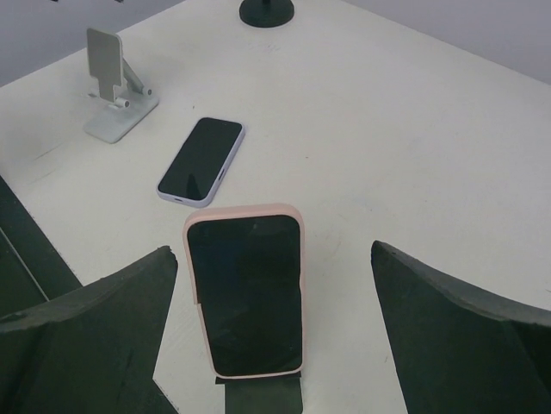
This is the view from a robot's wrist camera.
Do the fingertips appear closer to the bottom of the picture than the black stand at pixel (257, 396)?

no

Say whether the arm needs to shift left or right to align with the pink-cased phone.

left

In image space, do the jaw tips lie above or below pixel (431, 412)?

above

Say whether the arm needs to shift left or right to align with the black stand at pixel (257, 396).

left

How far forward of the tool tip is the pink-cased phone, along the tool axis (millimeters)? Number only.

21

